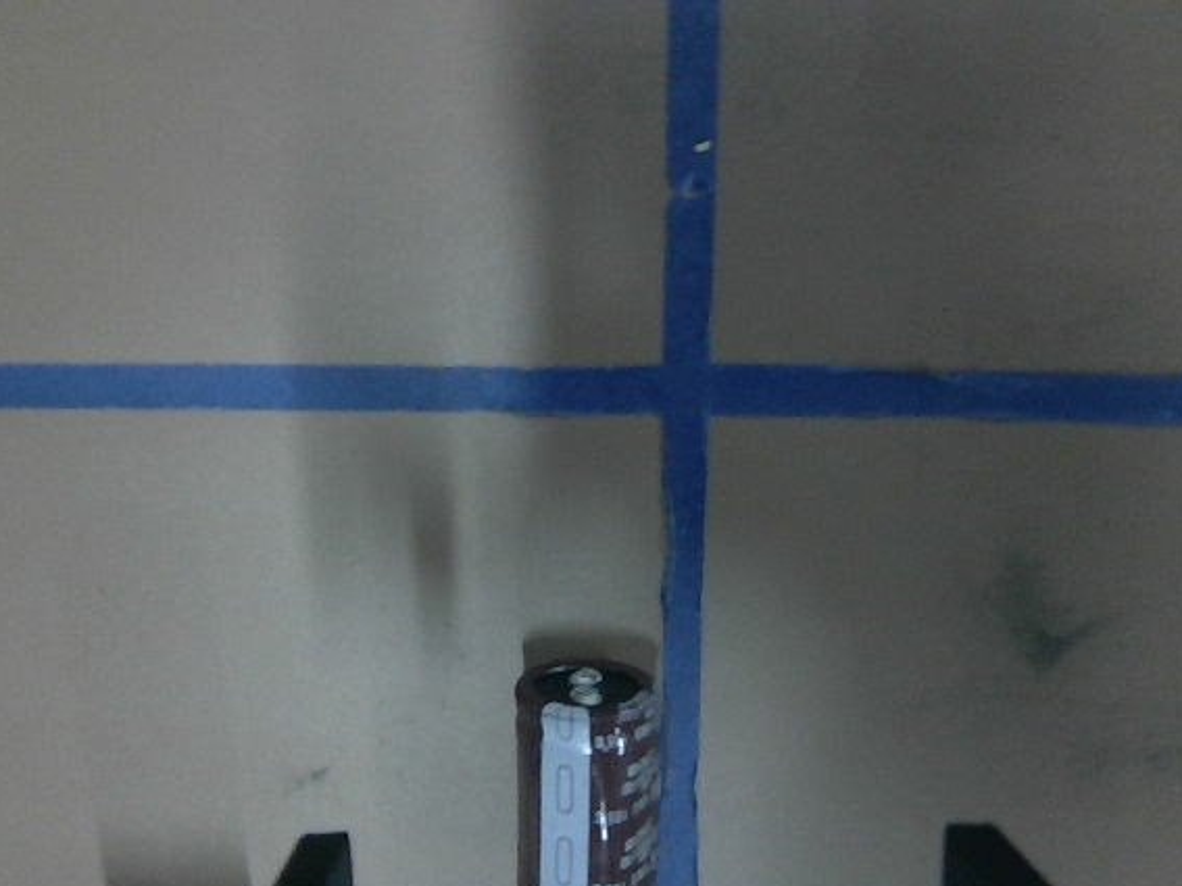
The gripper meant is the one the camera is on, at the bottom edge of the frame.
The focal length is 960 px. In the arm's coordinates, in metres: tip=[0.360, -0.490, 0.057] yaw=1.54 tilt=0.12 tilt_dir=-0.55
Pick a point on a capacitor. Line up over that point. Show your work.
Capacitor: pixel (591, 801)
Going straight down, the gripper lands at: (636, 746)
Error right in the image ≈ -0.010 m
Error up in the image ≈ -0.010 m
Image right, in the arm's axes = (cos(yaw), sin(yaw)) = (cos(1.54), sin(1.54)) = (0.031, 1.000)
Image up, in the arm's axes = (-sin(yaw), cos(yaw)) = (-1.000, 0.031)
Move = error right · image right + error up · image up = -0.010 · (0.031, 1.000) + (-0.010) · (-1.000, 0.031) = (0.010, -0.010) m
Target = tip + move = (0.360, -0.490) + (0.010, -0.010) = (0.370, -0.500) m
Length of the move = √(0.010² + (-0.010)²) = 0.014 m
Lined up to begin with (within 0.02 m)? 0.014 < 0.02, so yes
